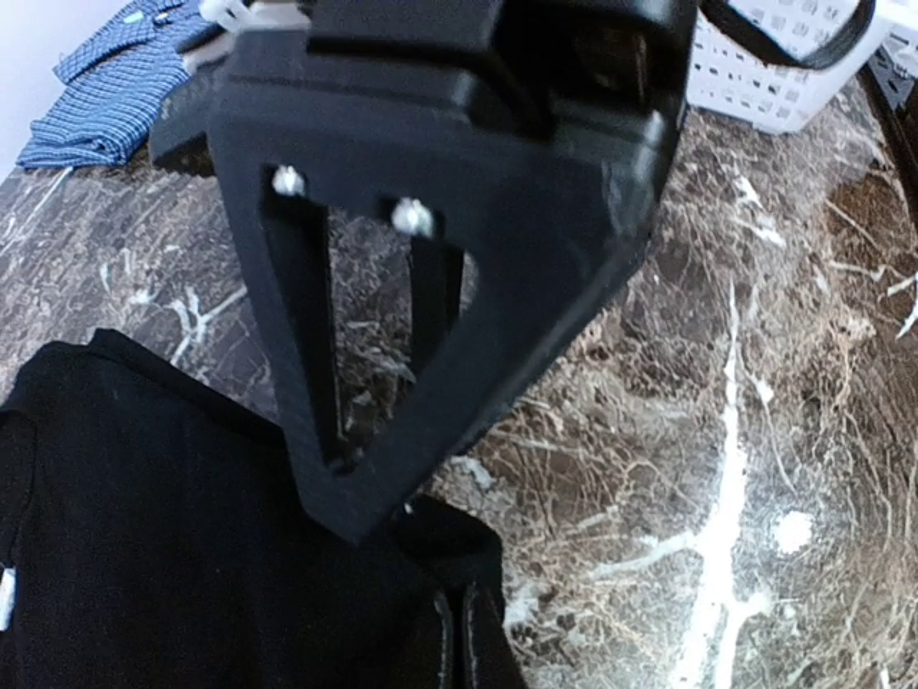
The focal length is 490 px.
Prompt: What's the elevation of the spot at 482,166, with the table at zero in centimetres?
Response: 12.0

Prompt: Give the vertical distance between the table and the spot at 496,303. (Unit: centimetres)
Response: 10.7

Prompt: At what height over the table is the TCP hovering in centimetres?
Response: 5.0

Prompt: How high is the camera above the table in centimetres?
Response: 15.6

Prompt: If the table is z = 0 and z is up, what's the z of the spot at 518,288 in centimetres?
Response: 11.0

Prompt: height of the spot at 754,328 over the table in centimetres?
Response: 0.0

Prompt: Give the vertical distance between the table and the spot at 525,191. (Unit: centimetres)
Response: 11.9

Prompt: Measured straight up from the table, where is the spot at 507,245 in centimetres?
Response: 11.4

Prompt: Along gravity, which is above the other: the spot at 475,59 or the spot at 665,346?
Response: spot at 475,59

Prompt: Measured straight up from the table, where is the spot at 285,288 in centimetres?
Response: 9.7

